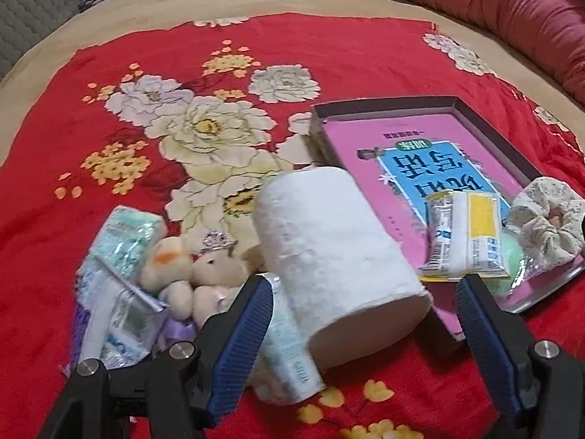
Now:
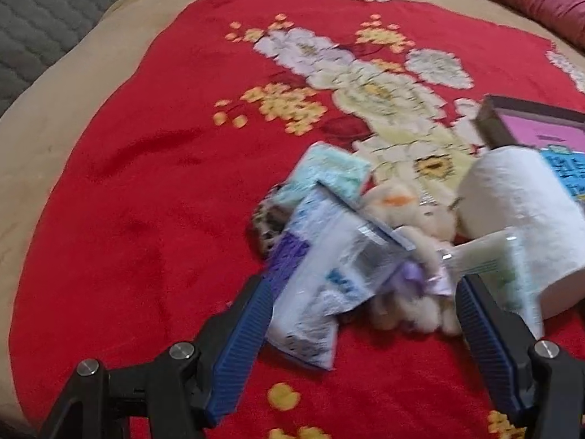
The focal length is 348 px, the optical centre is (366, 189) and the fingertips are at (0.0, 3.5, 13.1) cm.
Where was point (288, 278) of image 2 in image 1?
[81, 344]
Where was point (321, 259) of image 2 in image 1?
[97, 325]
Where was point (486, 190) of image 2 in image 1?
[263, 227]
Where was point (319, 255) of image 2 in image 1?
[95, 323]
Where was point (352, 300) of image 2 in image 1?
[129, 359]
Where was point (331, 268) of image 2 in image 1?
[107, 332]
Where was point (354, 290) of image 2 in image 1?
[128, 351]
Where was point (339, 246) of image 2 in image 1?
[108, 313]
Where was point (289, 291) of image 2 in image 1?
[82, 356]
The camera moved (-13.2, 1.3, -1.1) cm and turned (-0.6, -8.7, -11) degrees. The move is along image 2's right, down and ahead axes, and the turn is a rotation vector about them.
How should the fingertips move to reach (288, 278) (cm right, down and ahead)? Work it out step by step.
Same point in image 1: (81, 344)
Lens distortion: too large to triangulate
Estimated depth ~ 19.3 cm
Right of the camera ~ -4.6 cm
Down from the camera ~ 5.2 cm
From the fingertips = (right, down, depth) - fingertips = (-4.6, 5.2, 19.3) - (0.0, 3.5, 13.1) = (-4.6, 1.7, 6.2) cm
Would closing now pinch that exact spot? no
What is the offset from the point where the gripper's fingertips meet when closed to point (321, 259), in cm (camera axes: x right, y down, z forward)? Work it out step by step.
Same point in image 1: (97, 325)
Lens distortion: too large to triangulate
Estimated depth ~ 19.8 cm
Right of the camera = (x - centre x) * depth / focal length = (321 - 366) * 19.8 / 348 = -2.6 cm
Down from the camera = (y - centre y) * depth / focal length = (259 - 189) * 19.8 / 348 = 4.0 cm
From the fingertips = (right, down, depth) - fingertips = (-2.6, 4.0, 19.8) - (0.0, 3.5, 13.1) = (-2.6, 0.5, 6.7) cm
Would closing now pinch that exact spot? no
